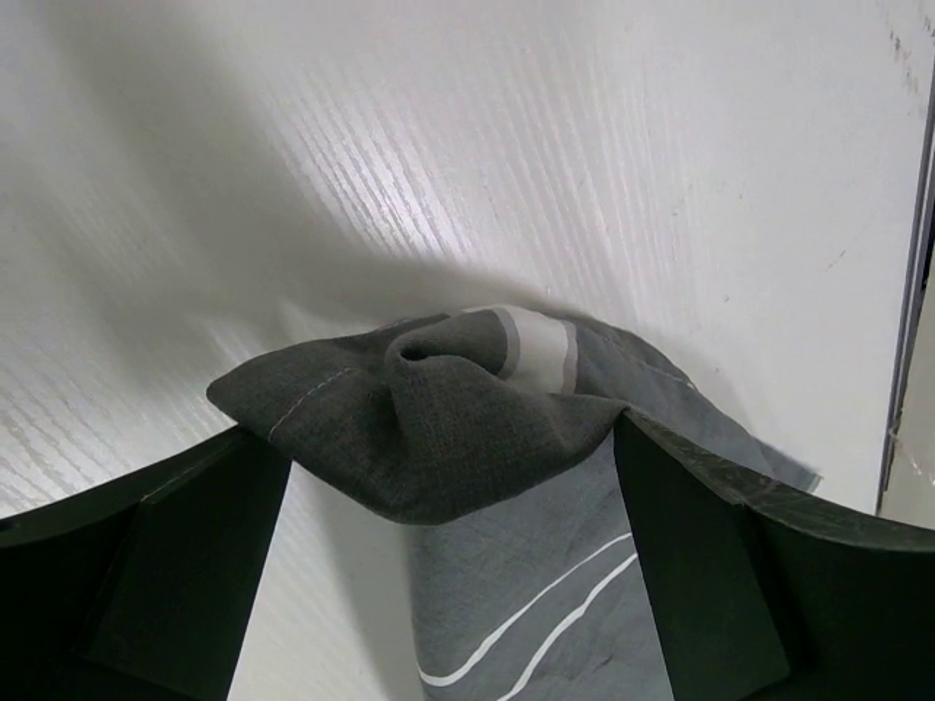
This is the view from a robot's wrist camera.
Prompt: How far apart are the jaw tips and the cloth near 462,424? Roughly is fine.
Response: Approx. 2 centimeters

